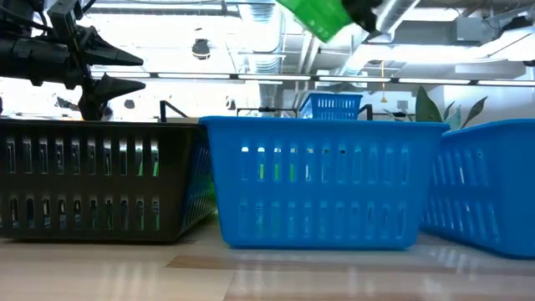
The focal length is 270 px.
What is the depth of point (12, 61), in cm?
36.5
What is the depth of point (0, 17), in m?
0.364
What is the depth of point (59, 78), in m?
0.388
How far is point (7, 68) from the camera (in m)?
0.368
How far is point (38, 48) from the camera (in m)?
0.373
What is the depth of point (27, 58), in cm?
36.2
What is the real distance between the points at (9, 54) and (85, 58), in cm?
9.7
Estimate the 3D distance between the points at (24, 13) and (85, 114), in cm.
15.4
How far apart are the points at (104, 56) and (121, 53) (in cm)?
2.8
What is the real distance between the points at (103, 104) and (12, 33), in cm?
14.7
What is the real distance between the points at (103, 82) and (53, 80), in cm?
6.3
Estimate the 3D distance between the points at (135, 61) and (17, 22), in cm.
16.0
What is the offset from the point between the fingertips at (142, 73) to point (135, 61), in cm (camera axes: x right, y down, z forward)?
0.0, -1.2, -2.3
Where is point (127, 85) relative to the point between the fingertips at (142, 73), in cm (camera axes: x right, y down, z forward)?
-2.6, 1.7, 0.5
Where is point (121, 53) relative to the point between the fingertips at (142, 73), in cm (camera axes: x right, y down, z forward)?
-1.8, -2.3, -2.7
